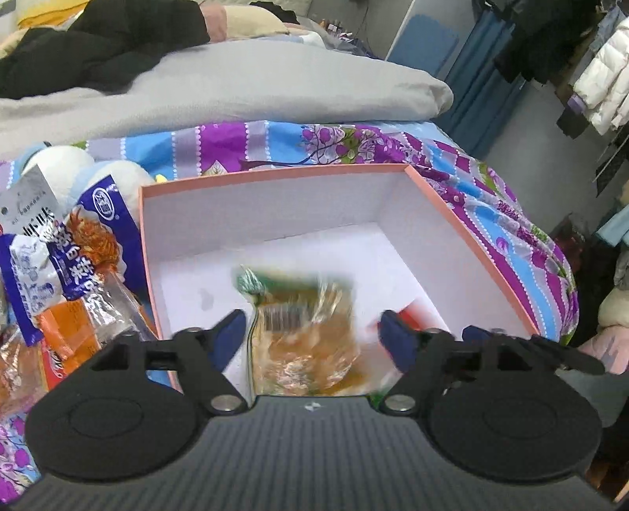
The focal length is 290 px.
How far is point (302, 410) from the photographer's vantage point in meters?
0.06

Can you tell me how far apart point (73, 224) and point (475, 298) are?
444mm

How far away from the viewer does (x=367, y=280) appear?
383 millimetres

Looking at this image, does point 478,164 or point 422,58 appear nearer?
point 478,164

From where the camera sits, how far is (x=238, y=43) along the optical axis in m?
0.65

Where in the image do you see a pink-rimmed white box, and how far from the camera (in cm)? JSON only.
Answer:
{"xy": [271, 175], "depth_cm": 28.8}

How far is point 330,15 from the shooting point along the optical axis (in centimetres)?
153.3

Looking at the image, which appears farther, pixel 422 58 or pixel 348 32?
pixel 348 32

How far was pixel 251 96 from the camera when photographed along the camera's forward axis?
0.47 meters

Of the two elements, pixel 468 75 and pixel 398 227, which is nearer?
pixel 398 227

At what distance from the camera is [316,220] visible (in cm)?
38.5

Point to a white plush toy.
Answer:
[59, 165]

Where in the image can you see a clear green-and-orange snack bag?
(303, 326)

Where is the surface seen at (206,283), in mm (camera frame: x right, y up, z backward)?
(-120, -41, -312)

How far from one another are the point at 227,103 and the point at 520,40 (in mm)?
1293

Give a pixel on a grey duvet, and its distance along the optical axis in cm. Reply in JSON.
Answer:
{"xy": [236, 83], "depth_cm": 49.5}

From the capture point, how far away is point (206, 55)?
0.58 metres

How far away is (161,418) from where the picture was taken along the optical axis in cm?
4.8

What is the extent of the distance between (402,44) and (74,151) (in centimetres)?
183.8

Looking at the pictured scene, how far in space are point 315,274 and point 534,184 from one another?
2.17 metres

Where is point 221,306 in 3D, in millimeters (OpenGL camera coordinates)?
(-100, -64, -301)
